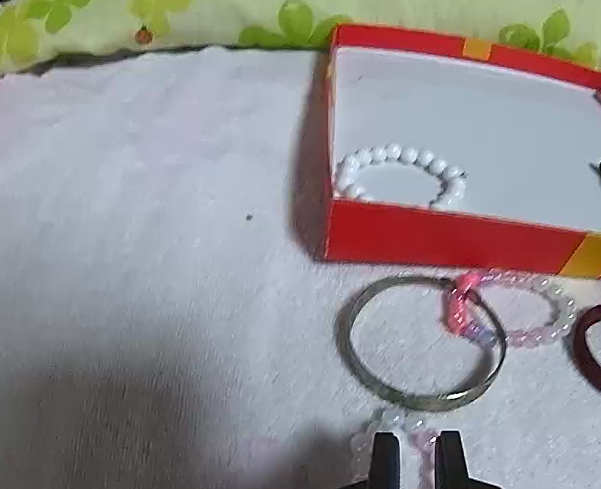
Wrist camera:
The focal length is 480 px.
Input: Estimate the distance between the camera and the spot at pixel (264, 169). (in cm) Round it.
Output: Approximately 26 cm.
Input: Estimate the distance between the camera and the spot at pixel (312, 91). (in cm) Round it.
Output: Approximately 34 cm.
Input: The spot at pixel (515, 44) is less than 71 cm from camera, true?
Output: Yes.
Input: the spot at pixel (332, 277) vs the spot at pixel (424, 198), which is further away
Output: The spot at pixel (424, 198).
Input: In this picture, how far from the camera is the spot at pixel (369, 32)? (in cm) Round it.
Output: Approximately 39 cm.
Input: What depth does the camera see the spot at pixel (427, 226) at? (in cm) Round it.
Output: Approximately 19 cm.
